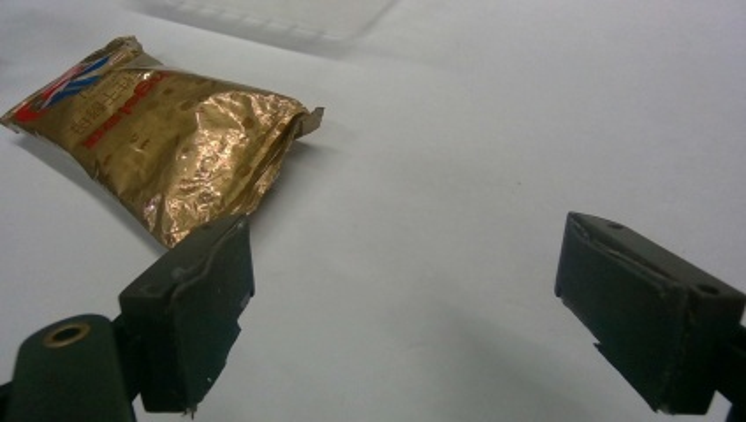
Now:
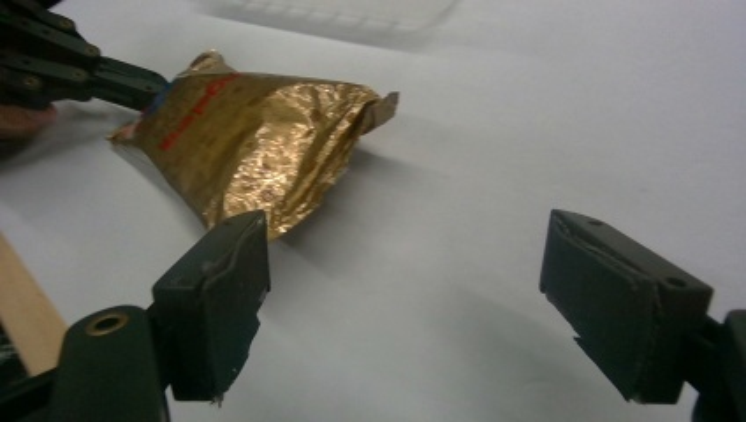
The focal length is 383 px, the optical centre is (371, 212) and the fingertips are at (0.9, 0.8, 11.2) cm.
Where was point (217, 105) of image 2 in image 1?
[148, 106]
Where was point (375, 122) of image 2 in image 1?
[302, 131]
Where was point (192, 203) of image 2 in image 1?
[130, 204]
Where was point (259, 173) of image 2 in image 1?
[197, 176]
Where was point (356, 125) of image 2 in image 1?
[286, 134]
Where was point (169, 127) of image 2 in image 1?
[93, 124]
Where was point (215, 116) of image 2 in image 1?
[146, 118]
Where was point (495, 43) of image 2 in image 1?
[410, 55]
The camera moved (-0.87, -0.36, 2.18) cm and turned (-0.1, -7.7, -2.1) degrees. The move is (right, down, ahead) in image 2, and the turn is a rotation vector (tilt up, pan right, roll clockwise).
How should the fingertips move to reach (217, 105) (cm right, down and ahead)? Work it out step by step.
Same point in image 1: (148, 106)
Lens distortion: small
Without the rotation = (148, 106) rotated by (0.1, 7.7, 2.1) degrees = (216, 105)
Parallax in x = 216 - 217 = -1 px, too small to triangulate
Depth by eye ≈ 18.1 cm
Right of the camera = (x - centre x) · depth / focal length = (217 - 371) · 18.1 / 383 = -7.3 cm
Down from the camera = (y - centre y) · depth / focal length = (105 - 212) · 18.1 / 383 = -5.1 cm
From the fingertips = (right, down, depth) - fingertips = (-7.3, -5.1, 18.1) - (0.9, 0.8, 11.2) = (-8.2, -5.9, 6.9) cm
Between the fingers? no
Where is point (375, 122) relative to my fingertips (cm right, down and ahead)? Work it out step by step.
Same point in image 1: (302, 131)
Lens distortion: small
Without the rotation = (302, 131) rotated by (0.1, 7.7, 2.1) degrees = (357, 130)
Parallax in x = 357 - 375 = -18 px
Pixels from centre = 357 - 371 = -14 px
Depth = (focal length · move right - pixels from centre · move ahead) / parallax = (383 · (-0.87) - (-14) · 2.18) / (-18) = (-333.21 - (-30.52)) / (-18) = -302.69 / (-18) = 16.8 cm
Right of the camera = (x - centre x) · depth / focal length = (375 - 371) · 16.8 / 383 = 0.2 cm
Down from the camera = (y - centre y) · depth / focal length = (122 - 212) · 16.8 / 383 = -3.9 cm
From the fingertips = (right, down, depth) - fingertips = (0.2, -3.9, 16.8) - (0.9, 0.8, 11.2) = (-0.7, -4.7, 5.6) cm
Between the fingers? no
